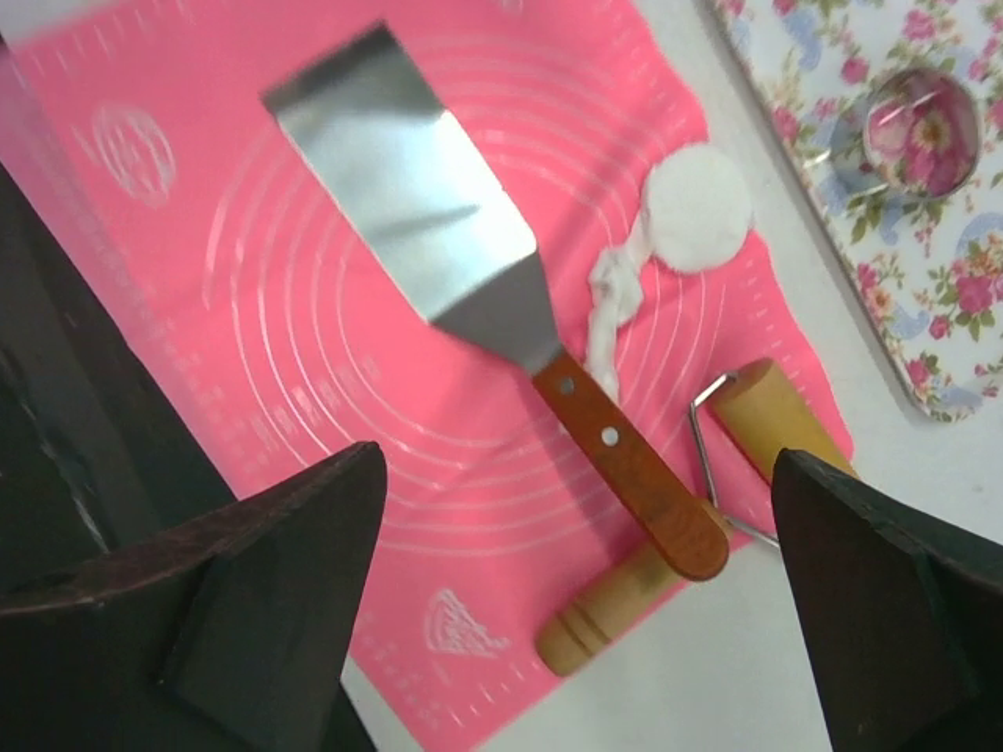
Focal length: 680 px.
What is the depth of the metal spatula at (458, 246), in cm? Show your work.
True size ≈ 29.8 cm
Edges: (323, 59), (699, 580)
Apparent size = √((699 − 323)² + (580 − 59)²) = 643 px
Depth = focal length × true size / apparent size = 680 × 29.8 / 643 = 31.5 cm
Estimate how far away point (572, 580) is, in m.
0.359
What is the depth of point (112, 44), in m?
0.310
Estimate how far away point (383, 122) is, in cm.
33.4
